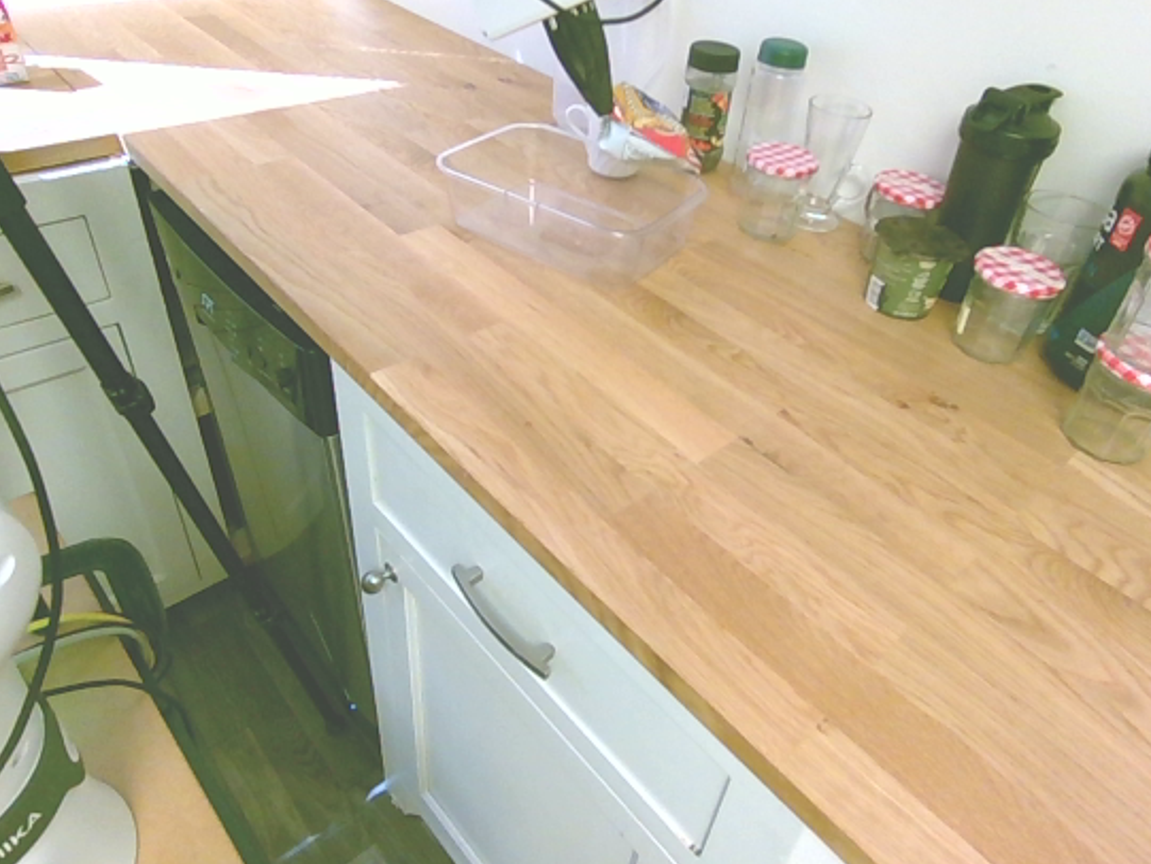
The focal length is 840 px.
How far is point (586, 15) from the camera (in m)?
0.750
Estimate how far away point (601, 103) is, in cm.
79.0
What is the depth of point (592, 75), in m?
0.779
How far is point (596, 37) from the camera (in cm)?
76.4
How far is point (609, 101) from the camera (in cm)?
79.3
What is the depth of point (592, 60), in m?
0.771
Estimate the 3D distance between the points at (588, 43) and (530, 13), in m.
0.063
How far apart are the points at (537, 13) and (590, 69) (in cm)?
6.9
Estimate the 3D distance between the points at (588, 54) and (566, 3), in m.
0.047
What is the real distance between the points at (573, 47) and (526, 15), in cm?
5.3
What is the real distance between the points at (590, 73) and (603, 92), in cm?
2.1
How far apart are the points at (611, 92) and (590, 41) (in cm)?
5.2
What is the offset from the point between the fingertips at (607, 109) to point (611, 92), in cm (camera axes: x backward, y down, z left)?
1.0, -1.3, -0.4
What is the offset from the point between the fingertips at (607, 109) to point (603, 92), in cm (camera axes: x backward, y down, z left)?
2.0, -0.9, 0.4
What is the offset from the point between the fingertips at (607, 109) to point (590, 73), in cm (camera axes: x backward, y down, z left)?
2.4, -2.6, 1.6
